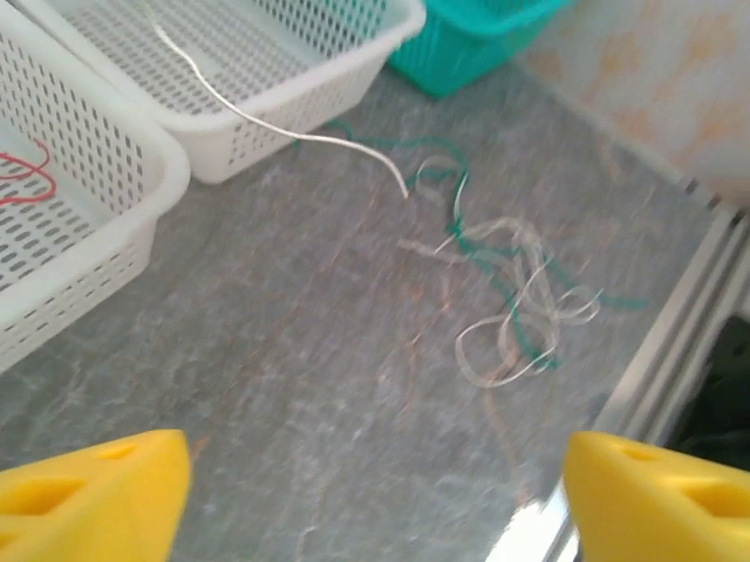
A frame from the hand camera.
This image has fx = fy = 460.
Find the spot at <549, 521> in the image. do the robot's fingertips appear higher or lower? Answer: Higher
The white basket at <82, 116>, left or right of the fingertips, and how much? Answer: Left: 191mm
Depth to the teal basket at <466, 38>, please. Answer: 412mm
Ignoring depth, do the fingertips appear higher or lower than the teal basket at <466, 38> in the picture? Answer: Lower
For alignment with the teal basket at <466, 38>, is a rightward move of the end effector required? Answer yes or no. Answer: Yes
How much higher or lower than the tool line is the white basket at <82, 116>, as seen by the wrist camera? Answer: Up: 40mm
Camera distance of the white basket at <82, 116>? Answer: 296mm
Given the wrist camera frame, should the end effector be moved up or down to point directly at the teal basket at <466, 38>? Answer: Up
